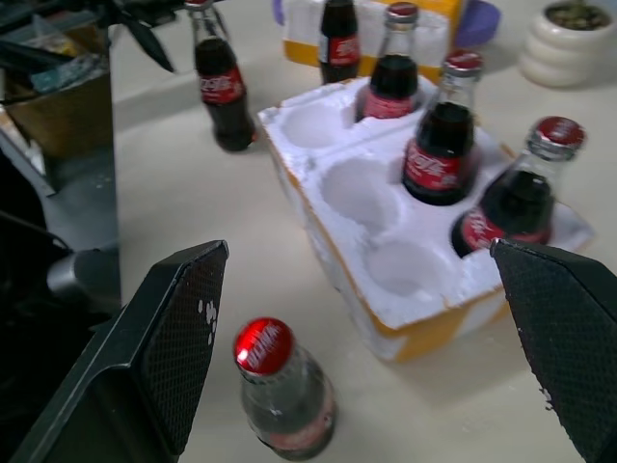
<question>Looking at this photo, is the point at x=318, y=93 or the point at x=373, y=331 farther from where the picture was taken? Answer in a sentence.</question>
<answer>Looking at the point at x=318, y=93 and the point at x=373, y=331, the one further back is the point at x=318, y=93.</answer>
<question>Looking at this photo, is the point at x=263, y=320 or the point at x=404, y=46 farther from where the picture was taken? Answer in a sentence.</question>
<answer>Looking at the point at x=263, y=320 and the point at x=404, y=46, the one further back is the point at x=404, y=46.</answer>
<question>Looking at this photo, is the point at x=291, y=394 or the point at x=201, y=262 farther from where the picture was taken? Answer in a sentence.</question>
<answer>Looking at the point at x=291, y=394 and the point at x=201, y=262, the one further back is the point at x=291, y=394.</answer>
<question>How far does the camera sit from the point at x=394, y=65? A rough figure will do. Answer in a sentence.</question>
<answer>Measured from the camera, the point at x=394, y=65 is 34 centimeters away.</answer>
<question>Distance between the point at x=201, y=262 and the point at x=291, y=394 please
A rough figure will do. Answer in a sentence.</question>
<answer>Taking depth into account, the point at x=201, y=262 and the point at x=291, y=394 are 14 centimeters apart.</answer>
